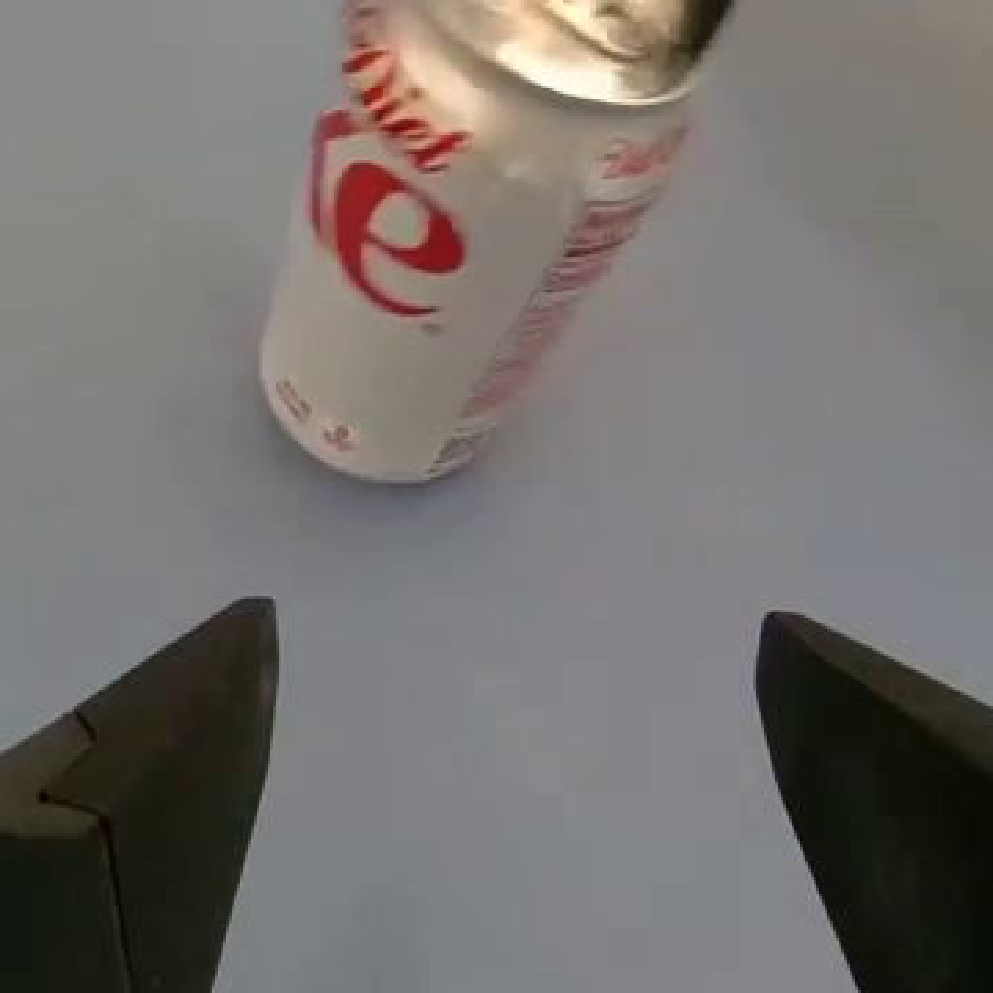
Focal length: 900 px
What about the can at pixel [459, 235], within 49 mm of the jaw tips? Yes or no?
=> no
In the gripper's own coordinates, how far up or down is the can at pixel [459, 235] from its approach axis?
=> up: 45 mm
